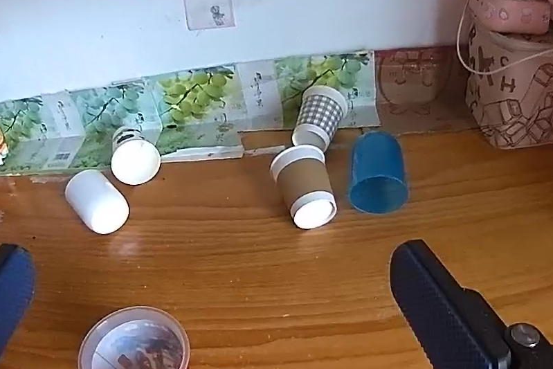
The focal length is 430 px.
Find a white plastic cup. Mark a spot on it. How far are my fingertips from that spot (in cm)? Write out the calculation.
Where the fingertips would meet: pixel (218, 239), depth ≈ 12.9 cm
White plastic cup: pixel (97, 202), depth ≈ 54.5 cm
Forward = object depth − fingertip depth = 54.5 − 12.9 = 41.6 cm
Right of the fingertips ≈ -15.6 cm
Down from the fingertips ≈ 7.1 cm
Straight-line distance = √(forward² + right² + down²) = √(41.6² + (-15.6)² + 7.1²) = 45.0 cm
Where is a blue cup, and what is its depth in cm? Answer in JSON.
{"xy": [382, 171], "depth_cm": 46.5}
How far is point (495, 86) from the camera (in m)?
0.49
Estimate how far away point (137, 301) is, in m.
0.46
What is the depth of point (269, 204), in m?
0.55
